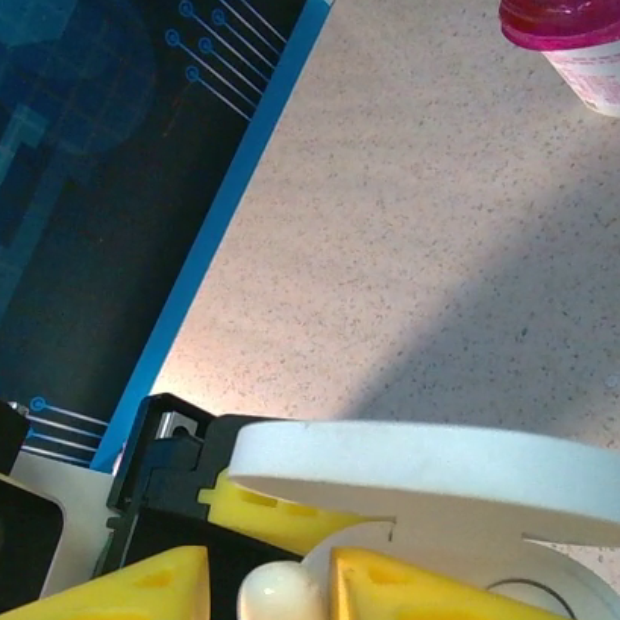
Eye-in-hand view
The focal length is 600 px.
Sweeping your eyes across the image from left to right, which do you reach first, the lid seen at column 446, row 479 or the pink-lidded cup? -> The lid.
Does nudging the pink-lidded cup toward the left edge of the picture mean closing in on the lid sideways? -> Yes.
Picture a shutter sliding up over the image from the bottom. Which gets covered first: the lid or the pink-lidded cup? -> The lid.
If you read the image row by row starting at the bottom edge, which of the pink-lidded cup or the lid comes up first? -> The lid.
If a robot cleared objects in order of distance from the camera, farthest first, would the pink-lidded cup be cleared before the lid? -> Yes.
